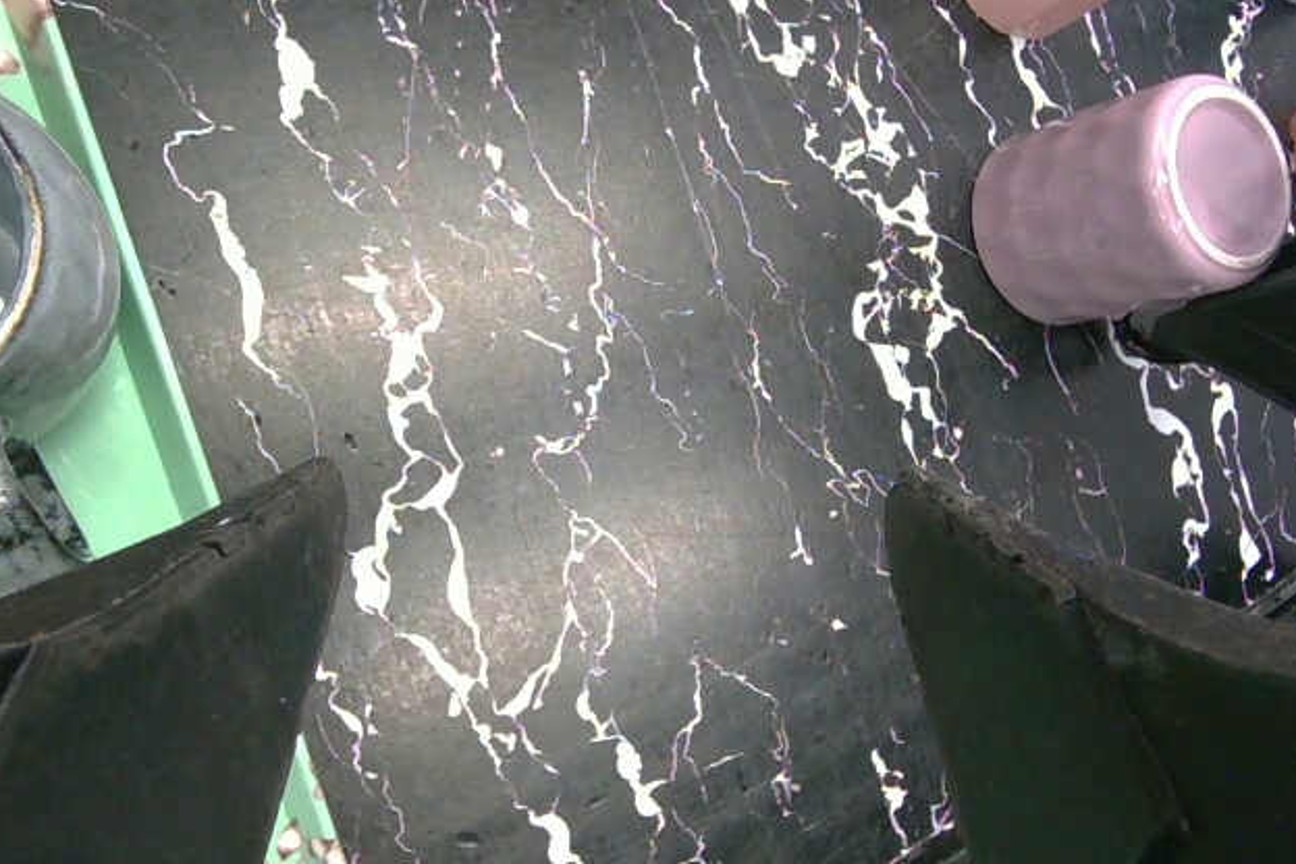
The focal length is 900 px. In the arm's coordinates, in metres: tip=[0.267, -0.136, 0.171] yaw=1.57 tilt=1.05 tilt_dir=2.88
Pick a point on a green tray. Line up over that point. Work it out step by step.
Green tray: pixel (156, 470)
Spot straight below the gripper: (424, 479)
Offset right in the image ≈ -0.078 m
Offset up in the image ≈ 0.002 m
Image right, in the arm's axes = (cos(yaw), sin(yaw)) = (cos(1.57), sin(1.57)) = (0.001, 1.000)
Image up, in the arm's axes = (-sin(yaw), cos(yaw)) = (-1.000, 0.001)
Move = offset right × image right + offset up × image up = -0.078 × (0.001, 1.000) + 0.002 × (-1.000, 0.001) = (-0.002, -0.078) m
Target = tip + move = (0.267, -0.136) + (-0.002, -0.078) = (0.265, -0.214) m
Length of the move = √((-0.002)² + (-0.078)²) = 0.078 m
Lined up already (within 0.02 m)? 0.078 ≥ 0.02, so no
